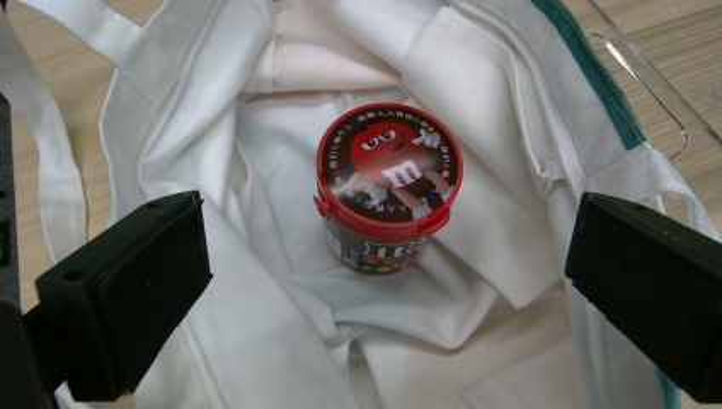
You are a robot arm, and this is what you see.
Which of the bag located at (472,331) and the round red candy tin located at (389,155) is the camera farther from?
Farther: the bag

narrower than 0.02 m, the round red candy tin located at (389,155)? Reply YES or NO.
NO

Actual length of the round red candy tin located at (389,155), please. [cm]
8.4 cm, roughly.

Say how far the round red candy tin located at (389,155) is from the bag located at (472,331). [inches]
Around 4.1 in.

